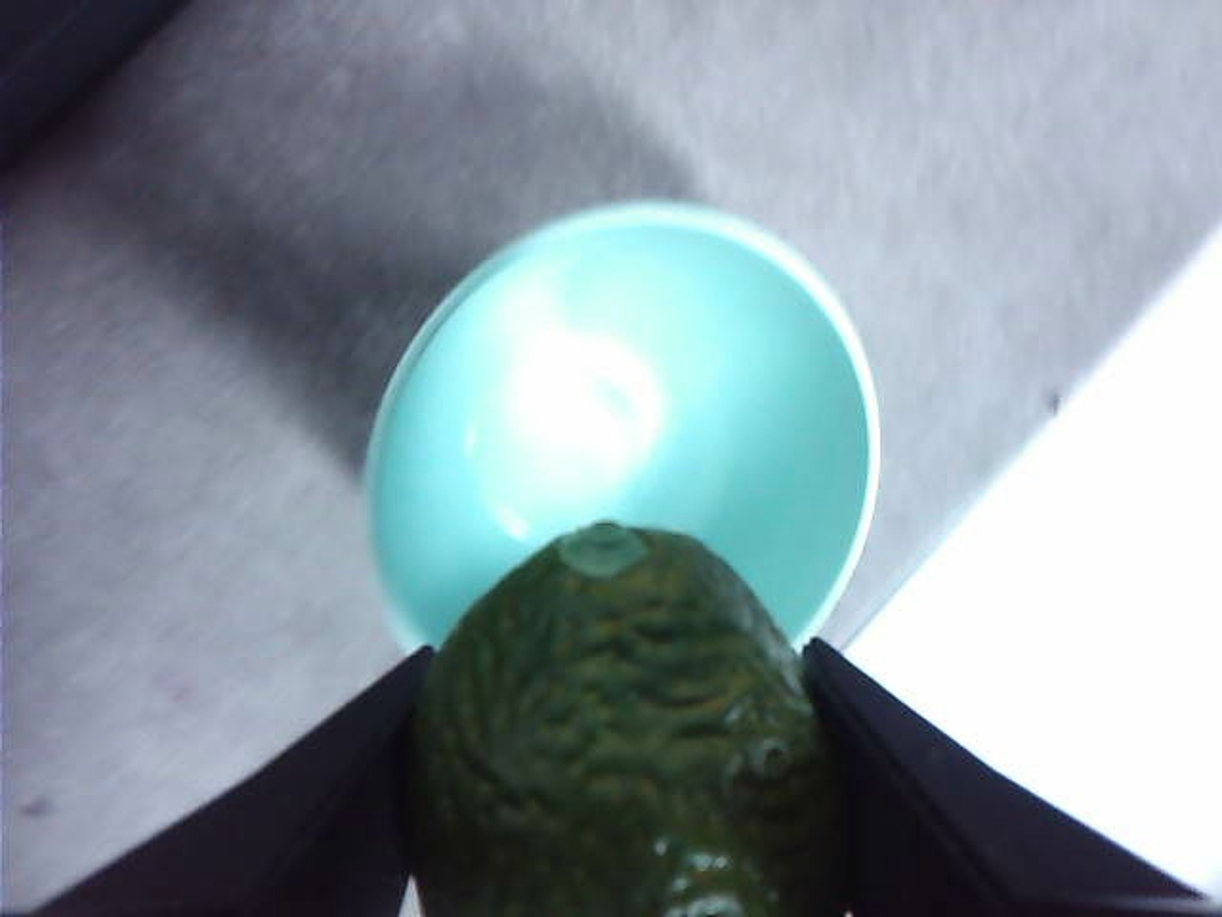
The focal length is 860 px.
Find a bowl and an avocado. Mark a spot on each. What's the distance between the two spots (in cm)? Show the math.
Bowl: pixel (646, 363), depth ≈ 23.9 cm
Avocado: pixel (621, 753), depth ≈ 8.2 cm
Offset in the image plane ≈ 5.5 cm
Depth offset = 23.9 − 8.2 = 15.7 cm
Distance = √(offset in the image plane² + depth offset²) = √(5.5² + 15.7²) = 16.6 cm
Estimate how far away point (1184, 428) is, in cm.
32.2
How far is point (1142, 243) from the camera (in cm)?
29.6
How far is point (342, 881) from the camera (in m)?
0.087
